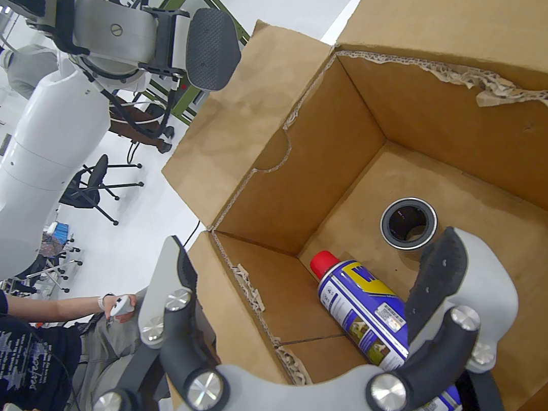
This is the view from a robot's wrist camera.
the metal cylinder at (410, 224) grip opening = 2in
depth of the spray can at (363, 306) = 9in
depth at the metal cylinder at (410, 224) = 10in
